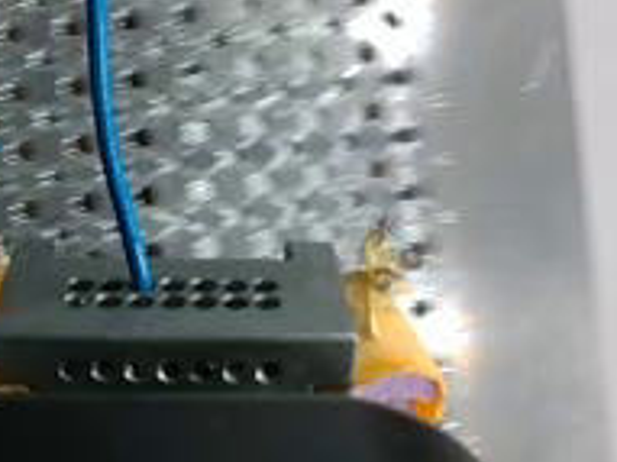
Prompt: What is the distance between the camera and the surface at 353,72 in meters?
Response: Approximately 0.340 metres

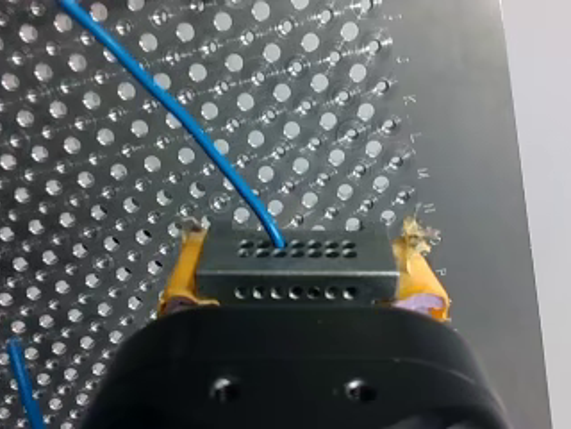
Prompt: What is the distance between the camera and the connector at 289,277 in meters?
Response: Approximately 0.112 metres

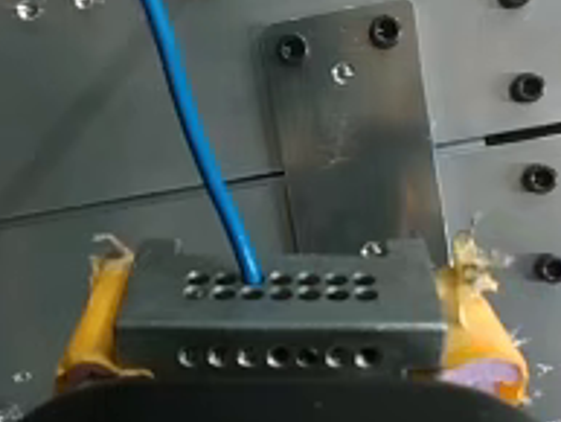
Prompt: What is the distance between the camera and the connector at 274,304 in meters?
Response: Approximately 0.113 metres

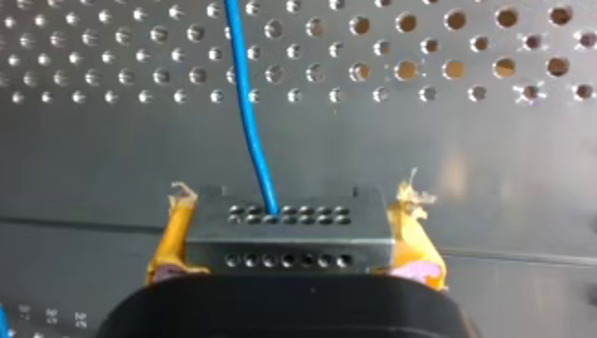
Prompt: What is the distance between the camera and the connector at 291,230 in meters?
Response: Approximately 0.111 metres

